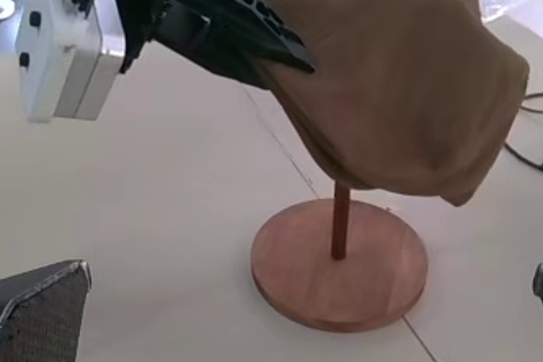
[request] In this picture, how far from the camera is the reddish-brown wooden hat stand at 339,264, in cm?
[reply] Roughly 51.7 centimeters
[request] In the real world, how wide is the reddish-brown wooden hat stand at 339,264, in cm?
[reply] Roughly 13.8 centimeters
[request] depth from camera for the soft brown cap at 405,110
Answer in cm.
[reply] Roughly 34.3 centimeters
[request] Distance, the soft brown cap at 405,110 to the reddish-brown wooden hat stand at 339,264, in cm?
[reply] Roughly 19.6 centimeters
